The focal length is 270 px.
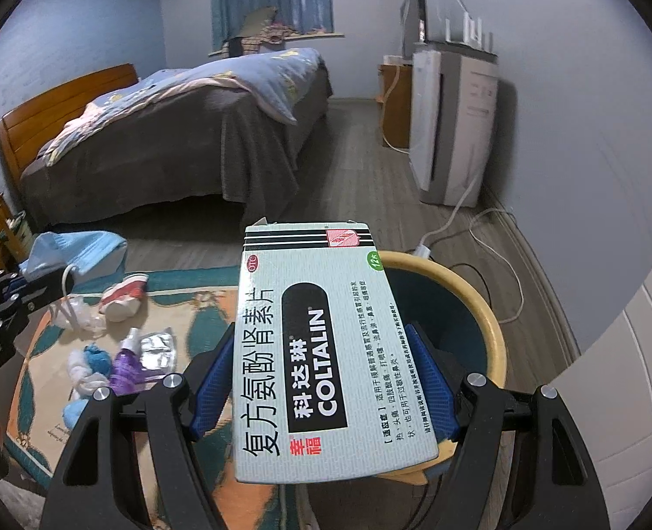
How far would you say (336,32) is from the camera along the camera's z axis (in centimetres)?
209.8

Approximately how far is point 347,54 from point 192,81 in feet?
8.392

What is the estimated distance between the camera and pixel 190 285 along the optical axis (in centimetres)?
34.2

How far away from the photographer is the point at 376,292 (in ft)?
0.382

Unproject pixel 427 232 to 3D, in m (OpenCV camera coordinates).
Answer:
(0.322, -0.103, 0.803)

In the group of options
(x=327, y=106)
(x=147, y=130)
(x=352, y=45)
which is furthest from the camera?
(x=352, y=45)

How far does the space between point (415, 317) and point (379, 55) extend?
10.102 feet

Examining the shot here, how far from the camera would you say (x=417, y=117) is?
91.3cm

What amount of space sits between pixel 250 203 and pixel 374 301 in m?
0.705

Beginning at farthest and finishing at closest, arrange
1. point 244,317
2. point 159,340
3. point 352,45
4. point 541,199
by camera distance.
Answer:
1. point 352,45
2. point 541,199
3. point 159,340
4. point 244,317

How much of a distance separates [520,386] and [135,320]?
718 millimetres

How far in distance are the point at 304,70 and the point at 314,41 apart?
1.917 meters

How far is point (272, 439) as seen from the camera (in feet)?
0.233

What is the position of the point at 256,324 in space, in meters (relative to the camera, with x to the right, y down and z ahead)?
(-0.028, 0.024, 0.103)

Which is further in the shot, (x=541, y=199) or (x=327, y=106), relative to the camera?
(x=327, y=106)

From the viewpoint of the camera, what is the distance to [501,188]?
2.541 feet

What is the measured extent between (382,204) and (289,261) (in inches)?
34.17

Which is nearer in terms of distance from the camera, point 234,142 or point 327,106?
point 234,142

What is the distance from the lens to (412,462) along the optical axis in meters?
0.066

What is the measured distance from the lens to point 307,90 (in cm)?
110.7

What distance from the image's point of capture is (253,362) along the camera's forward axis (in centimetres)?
9.0

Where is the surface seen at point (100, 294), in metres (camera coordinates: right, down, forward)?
(-0.390, 0.052, 0.339)
